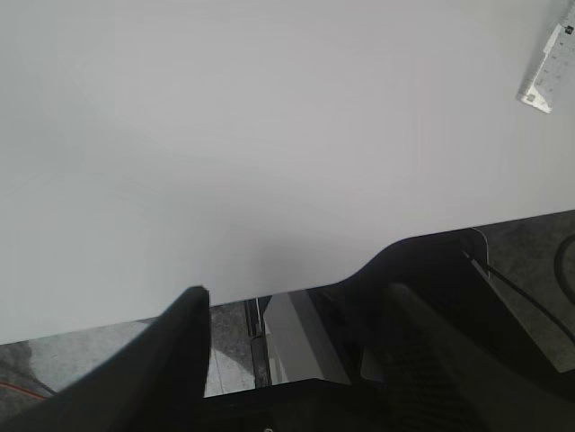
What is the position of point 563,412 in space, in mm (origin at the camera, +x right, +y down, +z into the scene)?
(40, 30, 64)

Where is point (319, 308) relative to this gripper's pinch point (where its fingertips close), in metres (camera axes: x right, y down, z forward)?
(0.056, 0.162, 0.683)

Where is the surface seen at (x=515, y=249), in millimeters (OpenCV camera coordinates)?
(643, 136, 1259)

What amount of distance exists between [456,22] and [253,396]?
0.986 ft

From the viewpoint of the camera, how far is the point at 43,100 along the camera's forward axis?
0.283 metres

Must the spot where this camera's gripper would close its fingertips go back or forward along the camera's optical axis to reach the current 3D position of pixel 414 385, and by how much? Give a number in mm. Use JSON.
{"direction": "back", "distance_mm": 27}

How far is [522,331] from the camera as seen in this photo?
700 mm

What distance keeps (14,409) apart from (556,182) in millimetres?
1230

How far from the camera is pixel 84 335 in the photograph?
41.69 inches

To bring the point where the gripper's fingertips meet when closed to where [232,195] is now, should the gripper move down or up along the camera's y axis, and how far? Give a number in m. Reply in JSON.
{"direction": "up", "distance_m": 0.036}

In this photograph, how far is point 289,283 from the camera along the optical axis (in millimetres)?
320

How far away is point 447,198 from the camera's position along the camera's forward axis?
32.8 centimetres

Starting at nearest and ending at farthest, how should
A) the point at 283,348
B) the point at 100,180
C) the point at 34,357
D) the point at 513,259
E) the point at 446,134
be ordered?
the point at 100,180 → the point at 446,134 → the point at 283,348 → the point at 34,357 → the point at 513,259

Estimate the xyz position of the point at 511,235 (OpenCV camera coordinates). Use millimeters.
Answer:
(628, 94, 1250)

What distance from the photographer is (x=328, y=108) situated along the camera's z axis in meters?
0.309

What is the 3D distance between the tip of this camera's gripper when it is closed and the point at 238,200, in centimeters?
19.3

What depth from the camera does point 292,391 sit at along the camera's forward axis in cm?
31.7

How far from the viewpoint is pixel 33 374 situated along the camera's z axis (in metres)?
1.053

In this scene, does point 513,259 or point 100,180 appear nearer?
point 100,180

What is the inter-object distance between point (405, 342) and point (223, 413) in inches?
9.72

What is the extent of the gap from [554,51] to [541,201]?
0.109m

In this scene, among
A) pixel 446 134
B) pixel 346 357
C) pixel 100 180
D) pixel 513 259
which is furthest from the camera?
pixel 513 259

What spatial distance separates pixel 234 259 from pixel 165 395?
0.747ft

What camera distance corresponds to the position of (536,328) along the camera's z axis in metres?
1.286

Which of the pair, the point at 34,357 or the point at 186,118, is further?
the point at 34,357

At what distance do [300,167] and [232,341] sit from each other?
2.759 feet
